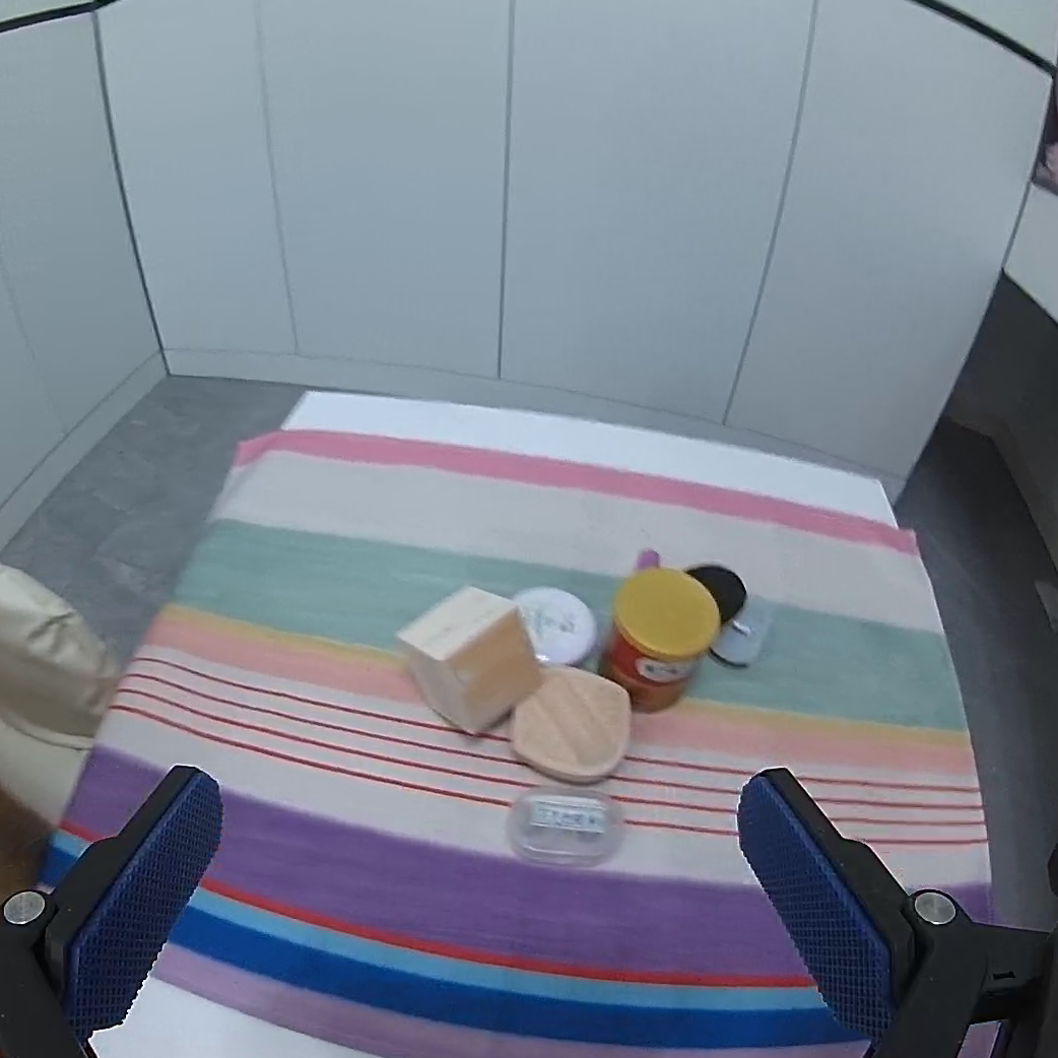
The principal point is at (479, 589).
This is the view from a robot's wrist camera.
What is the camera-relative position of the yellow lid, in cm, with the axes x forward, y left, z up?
(31.3, -9.8, -0.9)
